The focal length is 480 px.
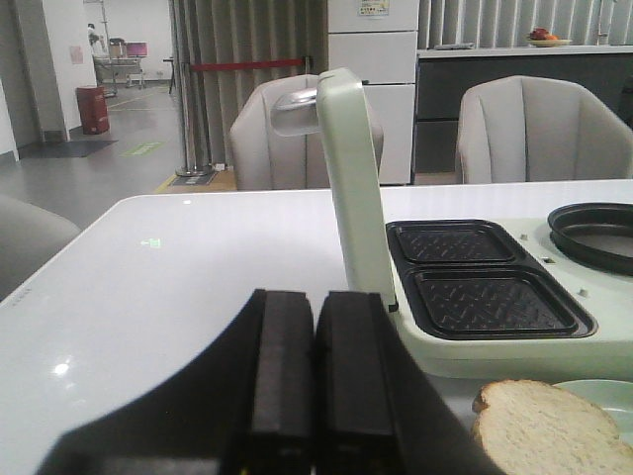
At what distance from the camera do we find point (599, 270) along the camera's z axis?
0.460 m

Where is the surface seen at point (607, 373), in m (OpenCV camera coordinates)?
(0.222, 0.121, 0.373)

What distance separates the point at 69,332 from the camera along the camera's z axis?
1.645ft

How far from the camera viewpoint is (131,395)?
1.340 ft

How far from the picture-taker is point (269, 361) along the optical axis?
89 mm

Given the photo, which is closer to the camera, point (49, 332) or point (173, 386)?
point (173, 386)

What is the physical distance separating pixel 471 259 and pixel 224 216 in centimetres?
45.5

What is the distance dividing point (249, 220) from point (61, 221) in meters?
0.293

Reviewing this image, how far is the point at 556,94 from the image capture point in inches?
53.72

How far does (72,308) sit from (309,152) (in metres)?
1.157

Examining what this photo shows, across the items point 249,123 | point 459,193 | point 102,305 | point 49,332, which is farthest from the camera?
point 249,123

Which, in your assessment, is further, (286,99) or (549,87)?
(549,87)

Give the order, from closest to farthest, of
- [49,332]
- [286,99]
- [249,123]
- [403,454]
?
1. [403,454]
2. [286,99]
3. [49,332]
4. [249,123]

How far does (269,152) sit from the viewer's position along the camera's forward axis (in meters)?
1.609

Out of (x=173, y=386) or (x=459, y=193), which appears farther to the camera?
(x=459, y=193)

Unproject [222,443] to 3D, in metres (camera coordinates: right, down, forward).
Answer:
(-0.013, 0.030, 0.064)

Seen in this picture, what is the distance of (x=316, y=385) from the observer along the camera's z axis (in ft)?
0.279

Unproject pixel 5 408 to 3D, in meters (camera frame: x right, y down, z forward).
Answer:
(-0.254, 0.157, 0.397)

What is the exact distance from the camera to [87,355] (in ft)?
1.516

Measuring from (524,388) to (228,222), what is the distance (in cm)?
54.6

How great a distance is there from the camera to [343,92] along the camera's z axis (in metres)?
0.316

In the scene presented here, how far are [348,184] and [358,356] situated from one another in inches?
9.30

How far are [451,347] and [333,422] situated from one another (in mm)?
313
